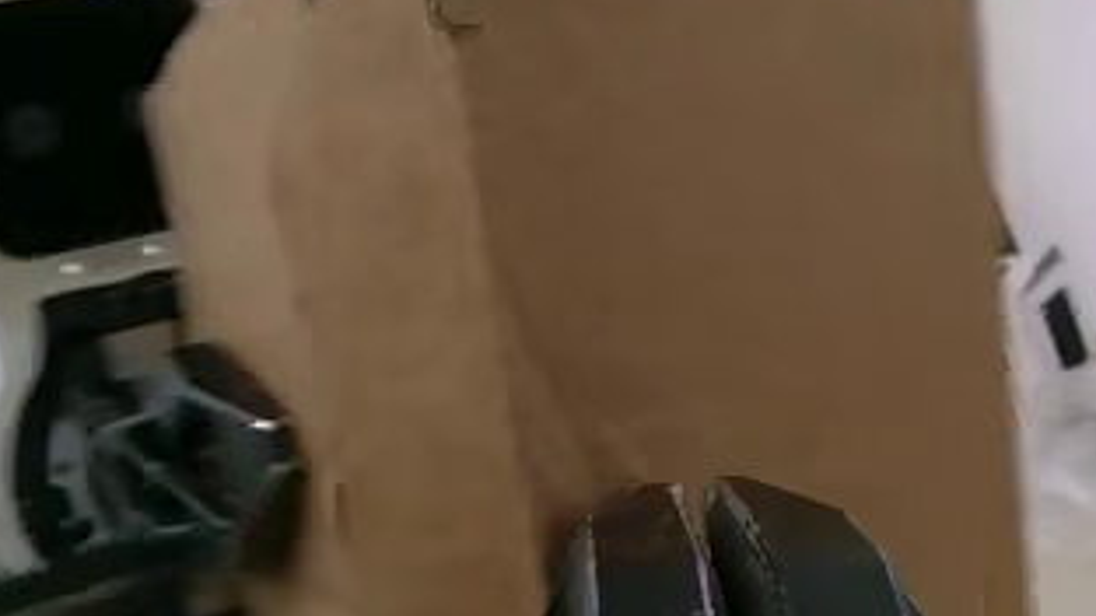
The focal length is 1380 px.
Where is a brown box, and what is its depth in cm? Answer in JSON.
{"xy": [572, 211], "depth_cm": 10.3}
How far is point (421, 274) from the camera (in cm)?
10.5
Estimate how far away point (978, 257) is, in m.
0.14
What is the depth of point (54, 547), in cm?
21.2
